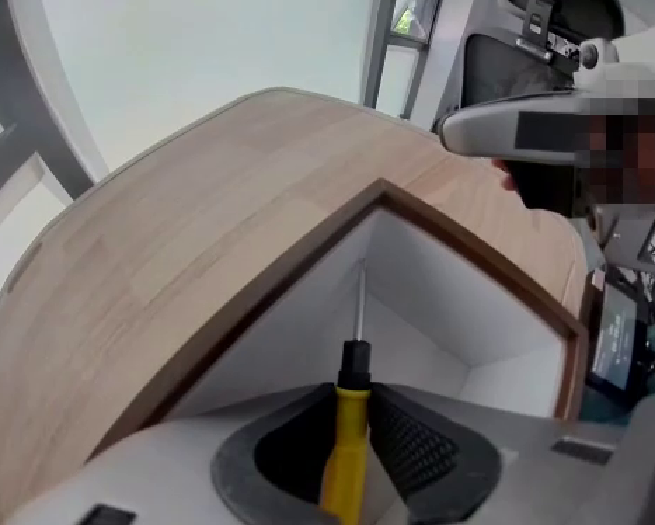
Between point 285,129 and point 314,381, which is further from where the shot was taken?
point 285,129
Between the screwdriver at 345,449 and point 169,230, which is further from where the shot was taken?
point 169,230
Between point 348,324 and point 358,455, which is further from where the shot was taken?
point 348,324
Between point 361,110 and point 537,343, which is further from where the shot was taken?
point 361,110
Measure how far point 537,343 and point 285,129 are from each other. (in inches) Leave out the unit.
16.0
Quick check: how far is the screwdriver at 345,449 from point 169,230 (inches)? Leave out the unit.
10.0
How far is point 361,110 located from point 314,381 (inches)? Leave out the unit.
19.2
